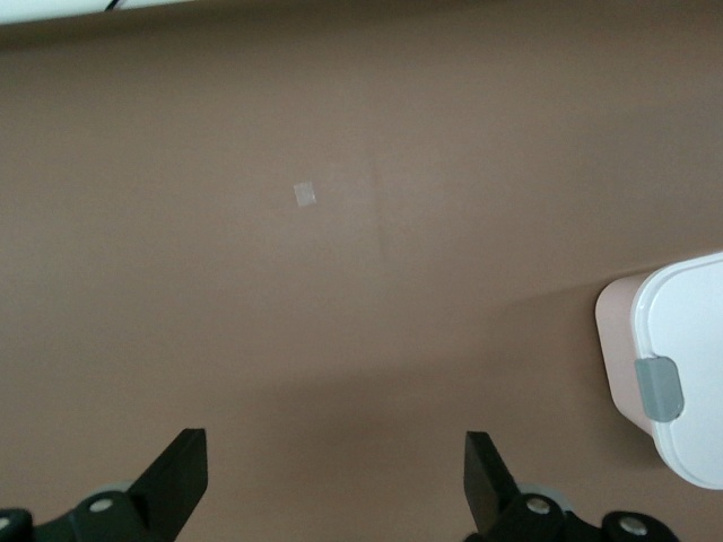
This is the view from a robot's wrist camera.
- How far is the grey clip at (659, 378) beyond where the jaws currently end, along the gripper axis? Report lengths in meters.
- Around 0.269 m to go.
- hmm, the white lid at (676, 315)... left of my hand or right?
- Going by the photo, right.
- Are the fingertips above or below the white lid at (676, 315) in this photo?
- In the photo, the fingertips are below the white lid at (676, 315).
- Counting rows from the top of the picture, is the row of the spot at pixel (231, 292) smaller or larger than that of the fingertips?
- The row number is smaller for the spot at pixel (231, 292).
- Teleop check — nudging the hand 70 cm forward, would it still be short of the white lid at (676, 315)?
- no
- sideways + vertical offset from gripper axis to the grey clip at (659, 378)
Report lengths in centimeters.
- You'd move 30.6 cm right and 6.5 cm down.
